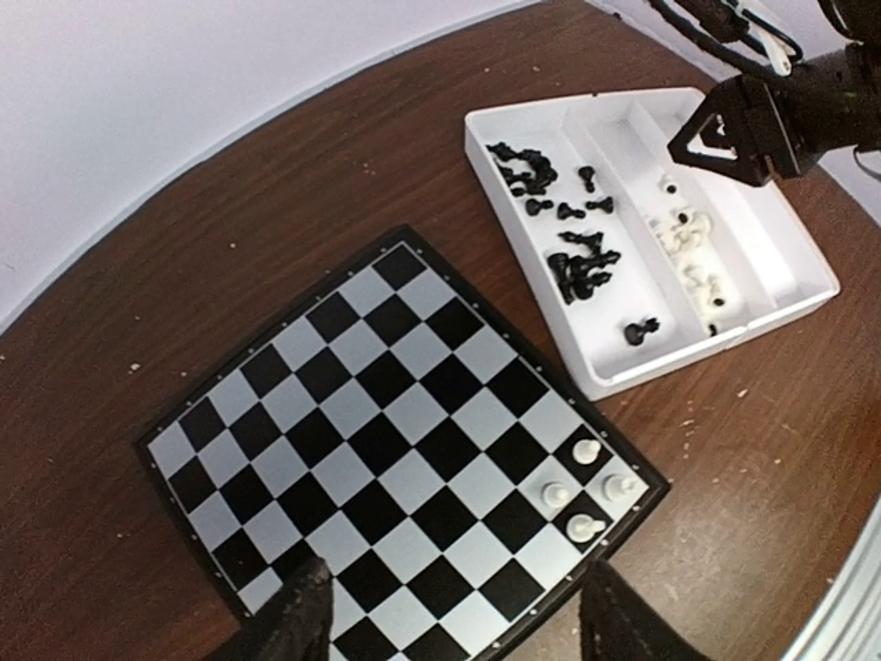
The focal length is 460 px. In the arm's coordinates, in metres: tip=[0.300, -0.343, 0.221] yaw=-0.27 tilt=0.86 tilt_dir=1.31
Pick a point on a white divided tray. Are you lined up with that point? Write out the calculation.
White divided tray: at (753, 269)
Where the gripper would land, going straight down: (459, 559)
Error right in the picture: about 0.249 m
Error up in the picture: about 0.207 m
Picture right, in the arm's axes = (cos(yaw), sin(yaw)) = (cos(-0.27), sin(-0.27)) = (0.964, -0.267)
Picture up, in the arm's axes = (-sin(yaw), cos(yaw)) = (0.267, 0.964)
Move = error right * picture right + error up * picture up = 0.249 * (0.964, -0.267) + 0.207 * (0.267, 0.964) = (0.295, 0.133) m
Goal = tip + move = (0.300, -0.343) + (0.295, 0.133) = (0.595, -0.210) m
Distance to move = sqrt(0.295^2 + 0.133^2) = 0.324 m
Lined up (within 0.02 m)? 0.324 >= 0.02, so no
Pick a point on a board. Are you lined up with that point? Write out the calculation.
Board: at (387, 437)
Where the gripper would land, going straight down: (459, 559)
Error right in the picture: about -0.047 m
Error up in the picture: about 0.078 m
Picture right, in the arm's axes = (cos(yaw), sin(yaw)) = (cos(-0.27), sin(-0.27)) = (0.964, -0.267)
Picture up, in the arm's axes = (-sin(yaw), cos(yaw)) = (0.267, 0.964)
Move = error right * picture right + error up * picture up = -0.047 * (0.964, -0.267) + 0.078 * (0.267, 0.964) = (-0.024, 0.088) m
Goal = tip + move = (0.300, -0.343) + (-0.024, 0.088) = (0.276, -0.255) m
Distance to move = sqrt((-0.024)^2 + 0.088^2) = 0.091 m
Lined up (within 0.02 m)? 0.091 >= 0.02, so no
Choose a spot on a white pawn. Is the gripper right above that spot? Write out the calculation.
White pawn: at (582, 526)
Where the gripper would land, going straight down: (459, 559)
Error right in the picture: about 0.077 m
Error up in the picture: about 0.018 m
Picture right, in the arm's axes = (cos(yaw), sin(yaw)) = (cos(-0.27), sin(-0.27)) = (0.964, -0.267)
Picture up, in the arm's axes = (-sin(yaw), cos(yaw)) = (0.267, 0.964)
Move = error right * picture right + error up * picture up = 0.077 * (0.964, -0.267) + 0.018 * (0.267, 0.964) = (0.079, -0.003) m
Goal = tip + move = (0.300, -0.343) + (0.079, -0.003) = (0.379, -0.346) m
Distance to move = sqrt(0.079^2 + (-0.003)^2) = 0.079 m
Lined up (within 0.02 m)? 0.079 >= 0.02, so no
